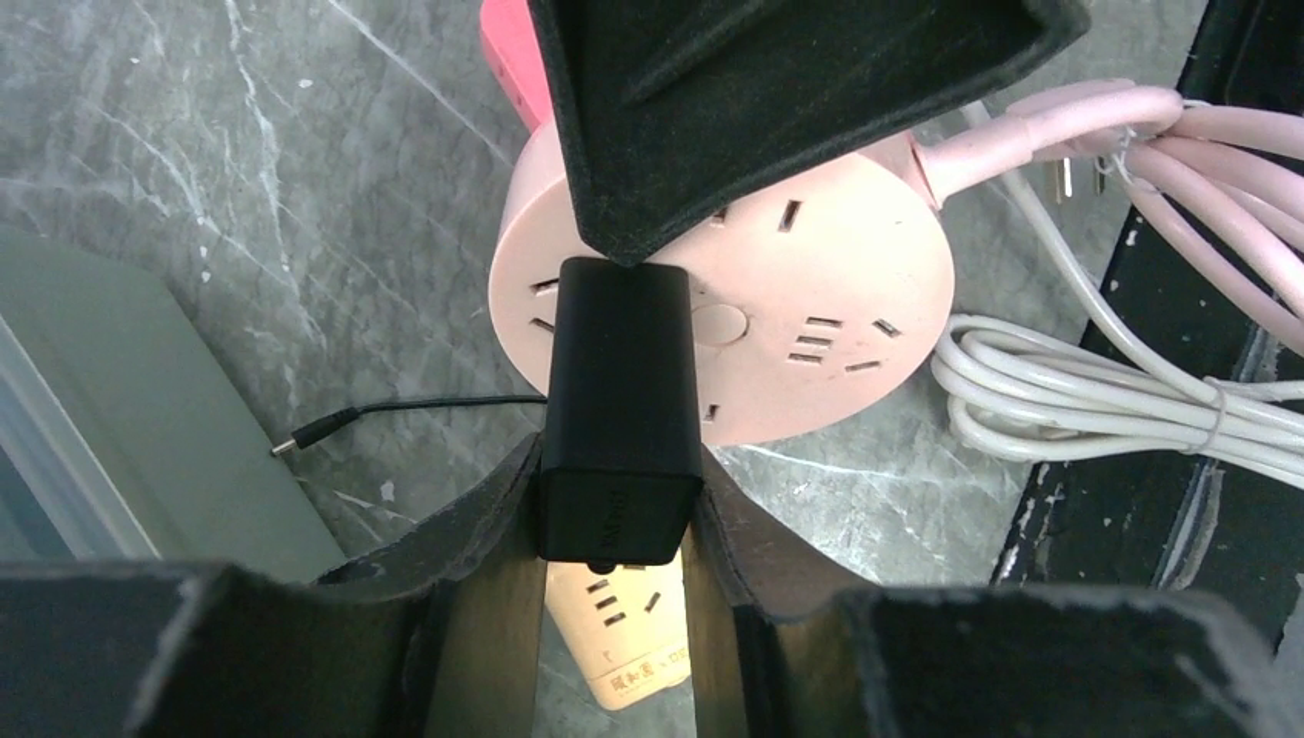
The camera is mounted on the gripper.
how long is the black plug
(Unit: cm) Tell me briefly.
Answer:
5.7 cm end to end.
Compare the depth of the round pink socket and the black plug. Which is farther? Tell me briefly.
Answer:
The round pink socket lies farther out.
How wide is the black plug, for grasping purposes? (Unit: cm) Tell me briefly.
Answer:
Around 2.5 cm across.
